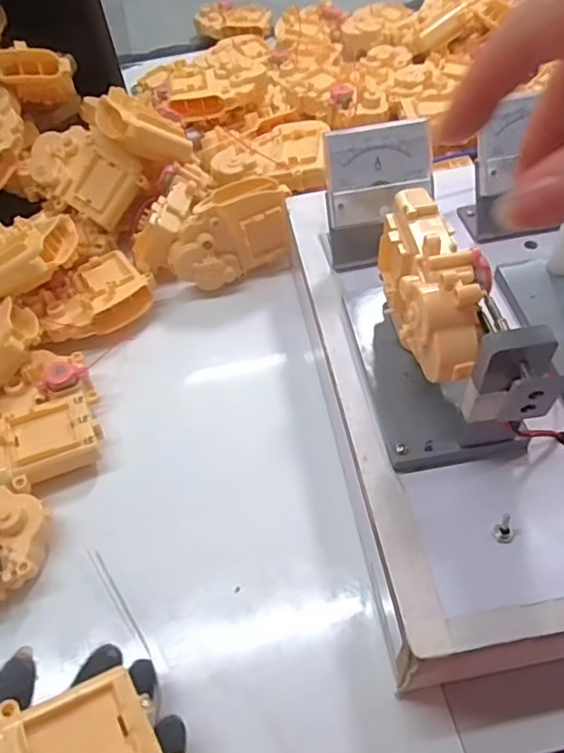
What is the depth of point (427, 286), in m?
0.250
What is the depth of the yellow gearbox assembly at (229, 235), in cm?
44.6
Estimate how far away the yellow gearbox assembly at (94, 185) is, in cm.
47.8
